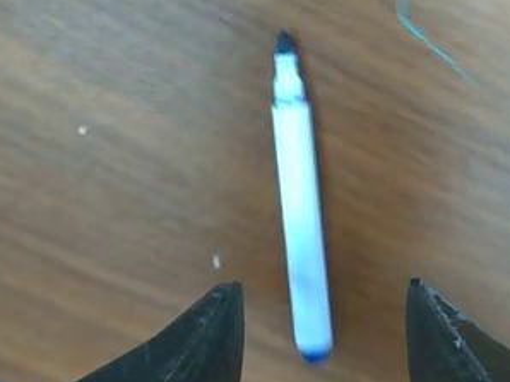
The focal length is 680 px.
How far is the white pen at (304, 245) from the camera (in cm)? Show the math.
Real size ~ 8.8 cm
Endpoints: (283, 31), (316, 362)
Apparent size = sqrt((316 - 283)**2 + (362 - 31)**2) = 333 px
Distance from the camera = focal length * real size / apparent size = 680 * 8.8 / 333 = 18.0 cm
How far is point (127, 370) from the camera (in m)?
0.093
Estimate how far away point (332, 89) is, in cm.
16.6
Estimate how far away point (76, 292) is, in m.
0.191
